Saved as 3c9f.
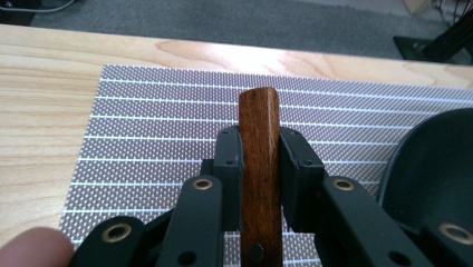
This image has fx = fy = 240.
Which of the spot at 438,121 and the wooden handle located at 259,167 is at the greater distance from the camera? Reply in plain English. The spot at 438,121 is further.
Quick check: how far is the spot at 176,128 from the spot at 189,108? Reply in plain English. 1.6 cm or so.
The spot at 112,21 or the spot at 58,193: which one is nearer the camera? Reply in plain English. It's the spot at 58,193.
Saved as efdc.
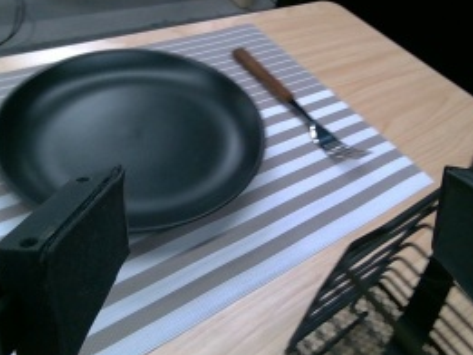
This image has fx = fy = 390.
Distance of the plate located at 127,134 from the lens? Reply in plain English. Estimated at 33.6 cm.
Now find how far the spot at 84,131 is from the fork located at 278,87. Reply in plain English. My estimate is 19.5 cm.
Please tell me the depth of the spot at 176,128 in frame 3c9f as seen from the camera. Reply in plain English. The camera is 14.0 cm from the spot at 176,128 in frame 3c9f.
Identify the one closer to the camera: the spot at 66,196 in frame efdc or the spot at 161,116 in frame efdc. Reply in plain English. The closer one is the spot at 66,196 in frame efdc.
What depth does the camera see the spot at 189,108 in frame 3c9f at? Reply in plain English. Around 14.8 cm.
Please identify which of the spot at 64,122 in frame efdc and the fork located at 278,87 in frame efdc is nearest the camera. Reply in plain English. It looks like the spot at 64,122 in frame efdc is nearer.
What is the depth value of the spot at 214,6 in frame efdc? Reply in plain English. Somewhere near 198.0 cm.
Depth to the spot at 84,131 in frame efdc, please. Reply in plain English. Somewhere near 33.1 cm.
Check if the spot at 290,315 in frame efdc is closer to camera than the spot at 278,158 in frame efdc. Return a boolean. true
